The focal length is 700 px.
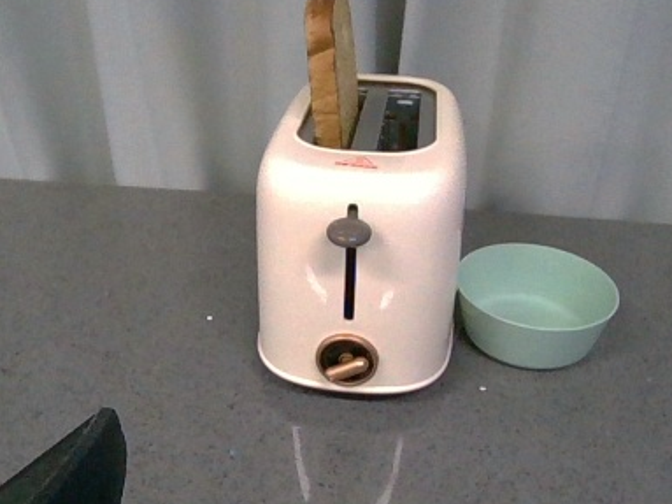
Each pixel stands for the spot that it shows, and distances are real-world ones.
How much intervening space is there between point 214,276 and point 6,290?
0.17m

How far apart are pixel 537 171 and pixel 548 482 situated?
393 millimetres

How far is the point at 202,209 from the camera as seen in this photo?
736mm

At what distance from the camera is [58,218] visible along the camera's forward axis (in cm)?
70.8

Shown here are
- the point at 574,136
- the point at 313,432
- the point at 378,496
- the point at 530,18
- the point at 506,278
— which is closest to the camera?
the point at 378,496

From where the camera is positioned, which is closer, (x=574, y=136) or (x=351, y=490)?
(x=351, y=490)

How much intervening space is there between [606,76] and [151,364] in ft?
1.57

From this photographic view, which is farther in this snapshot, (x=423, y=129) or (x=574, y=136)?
(x=574, y=136)

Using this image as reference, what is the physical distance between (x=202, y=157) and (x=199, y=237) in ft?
0.38

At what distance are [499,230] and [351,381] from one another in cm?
33.6

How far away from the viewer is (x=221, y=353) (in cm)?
51.4

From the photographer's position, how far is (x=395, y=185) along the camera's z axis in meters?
0.39

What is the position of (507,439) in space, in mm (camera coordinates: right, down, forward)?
(109, 120, 440)

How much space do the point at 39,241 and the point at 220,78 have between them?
0.24 meters

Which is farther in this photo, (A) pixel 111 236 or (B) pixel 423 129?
(A) pixel 111 236

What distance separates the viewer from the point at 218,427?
44.3 centimetres

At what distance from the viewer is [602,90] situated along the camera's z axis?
0.67 metres

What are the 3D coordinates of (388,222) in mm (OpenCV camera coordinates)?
(29, -16, 393)

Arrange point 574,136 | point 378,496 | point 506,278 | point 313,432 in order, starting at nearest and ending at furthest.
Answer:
point 378,496 → point 313,432 → point 506,278 → point 574,136

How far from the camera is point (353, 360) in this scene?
430mm

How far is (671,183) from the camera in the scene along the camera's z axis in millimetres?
720

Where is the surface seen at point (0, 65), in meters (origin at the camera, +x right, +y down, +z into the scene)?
(-0.336, -0.186, 0.709)

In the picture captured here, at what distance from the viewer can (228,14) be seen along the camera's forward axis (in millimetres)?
686
